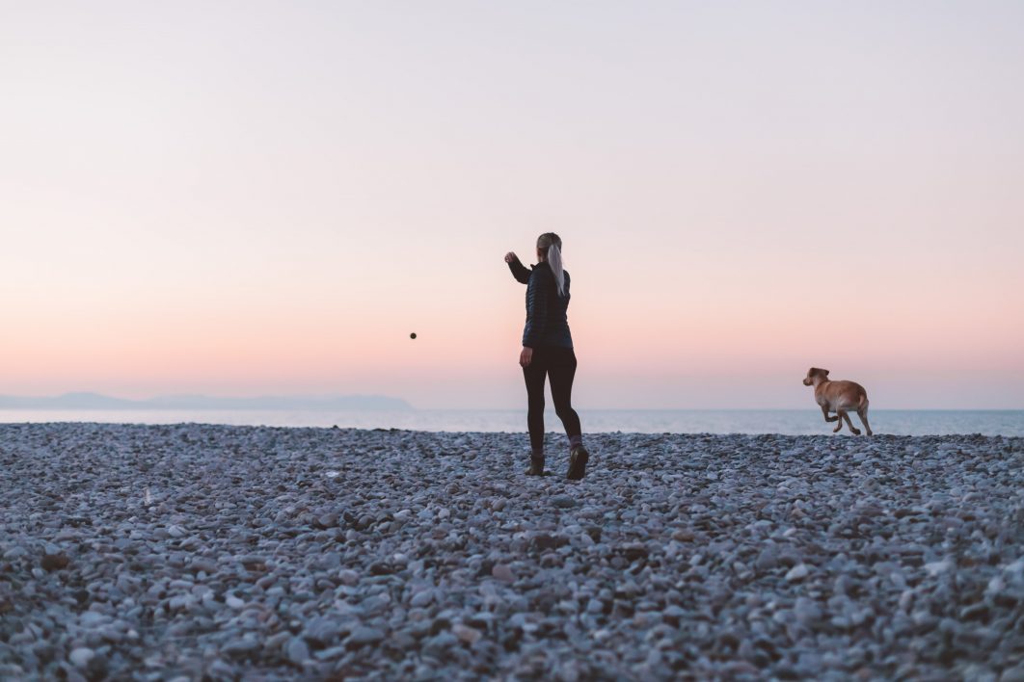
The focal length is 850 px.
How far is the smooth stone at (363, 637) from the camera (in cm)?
537.1
